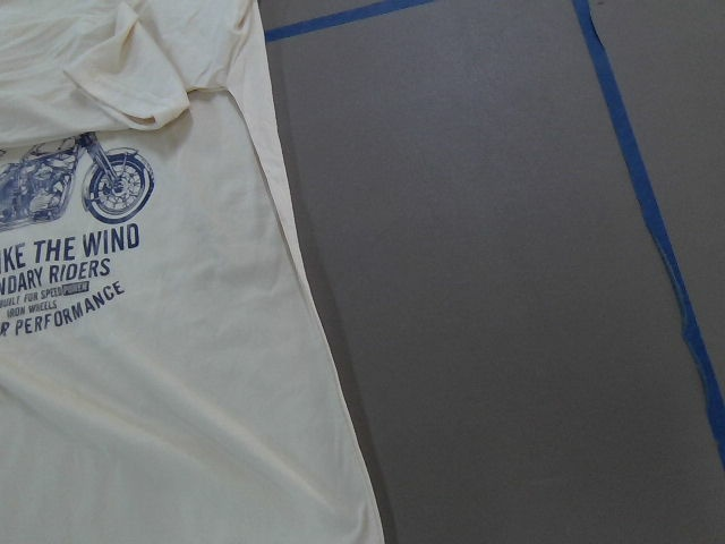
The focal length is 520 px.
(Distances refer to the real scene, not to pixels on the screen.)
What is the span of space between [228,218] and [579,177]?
0.22m

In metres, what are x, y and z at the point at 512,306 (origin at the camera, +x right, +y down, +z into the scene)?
(0.085, 0.021, 0.300)

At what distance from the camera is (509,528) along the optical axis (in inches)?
10.65

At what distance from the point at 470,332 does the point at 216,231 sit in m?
0.17

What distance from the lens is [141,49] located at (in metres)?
0.39

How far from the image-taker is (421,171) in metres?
0.33

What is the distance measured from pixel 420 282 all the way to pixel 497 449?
101mm

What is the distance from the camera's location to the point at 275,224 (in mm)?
336

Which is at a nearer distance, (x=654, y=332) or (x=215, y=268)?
(x=654, y=332)

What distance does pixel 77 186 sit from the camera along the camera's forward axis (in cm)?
36.1

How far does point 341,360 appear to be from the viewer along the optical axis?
0.31m

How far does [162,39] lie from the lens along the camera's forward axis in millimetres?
388

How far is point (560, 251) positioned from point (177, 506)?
0.862ft

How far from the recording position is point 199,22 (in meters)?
0.39

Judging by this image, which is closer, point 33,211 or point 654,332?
point 654,332

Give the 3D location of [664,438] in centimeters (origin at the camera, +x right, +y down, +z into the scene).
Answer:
(15.6, 8.7, 27.1)

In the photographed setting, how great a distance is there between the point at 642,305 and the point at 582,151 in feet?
0.32

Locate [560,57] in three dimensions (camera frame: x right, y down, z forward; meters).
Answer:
(0.126, -0.137, 0.337)

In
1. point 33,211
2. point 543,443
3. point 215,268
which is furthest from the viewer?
point 33,211

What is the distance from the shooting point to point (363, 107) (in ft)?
1.15

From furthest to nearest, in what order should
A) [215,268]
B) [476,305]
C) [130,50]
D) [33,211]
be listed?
[130,50] > [33,211] > [215,268] > [476,305]

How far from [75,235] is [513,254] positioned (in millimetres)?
285

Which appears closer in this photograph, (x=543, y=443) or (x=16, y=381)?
(x=543, y=443)
